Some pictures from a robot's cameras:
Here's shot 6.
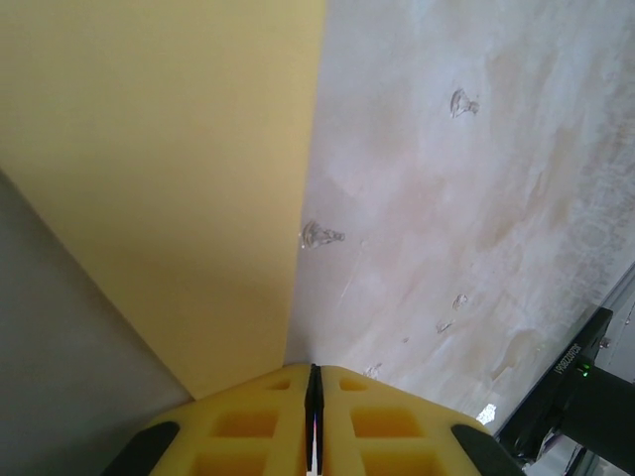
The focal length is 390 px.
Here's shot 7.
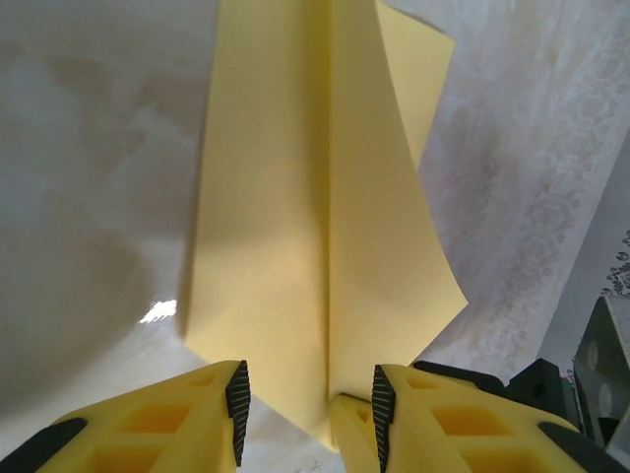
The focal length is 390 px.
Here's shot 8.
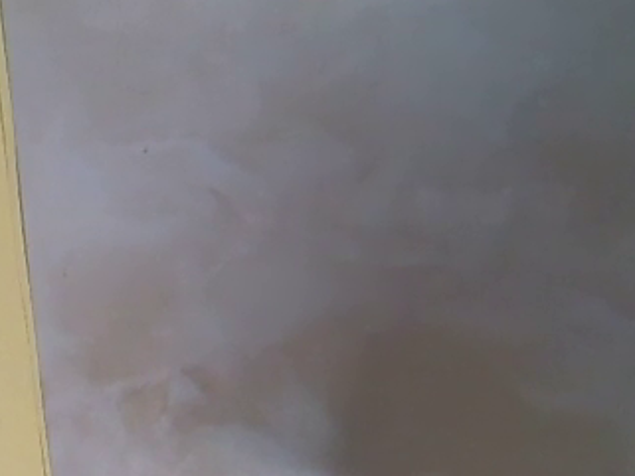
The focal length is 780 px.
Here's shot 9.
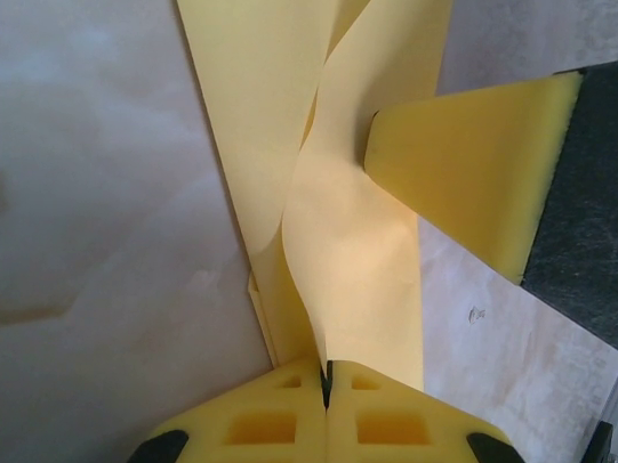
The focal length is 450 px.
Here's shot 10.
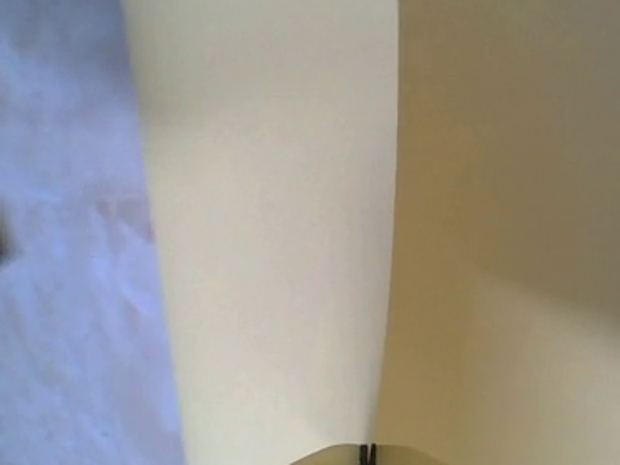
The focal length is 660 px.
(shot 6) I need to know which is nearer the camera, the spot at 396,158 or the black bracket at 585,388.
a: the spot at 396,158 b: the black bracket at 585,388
a
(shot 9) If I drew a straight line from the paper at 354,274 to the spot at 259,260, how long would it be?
2.7 centimeters
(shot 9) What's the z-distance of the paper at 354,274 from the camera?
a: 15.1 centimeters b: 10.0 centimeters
b
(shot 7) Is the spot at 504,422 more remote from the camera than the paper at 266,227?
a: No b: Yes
a
